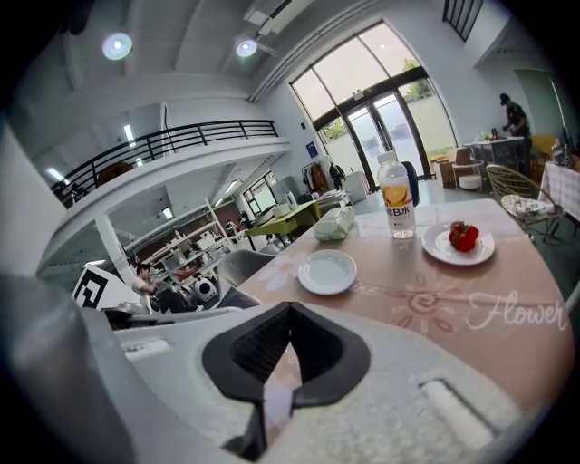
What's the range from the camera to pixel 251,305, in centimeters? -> 11.8 centimeters
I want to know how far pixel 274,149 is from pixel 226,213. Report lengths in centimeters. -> 335.8 centimeters
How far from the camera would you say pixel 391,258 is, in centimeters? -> 24.3 centimeters
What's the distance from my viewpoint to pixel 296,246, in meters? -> 0.518 meters
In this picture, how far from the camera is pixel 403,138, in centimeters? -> 241.3 centimeters
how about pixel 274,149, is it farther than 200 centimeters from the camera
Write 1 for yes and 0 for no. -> 1
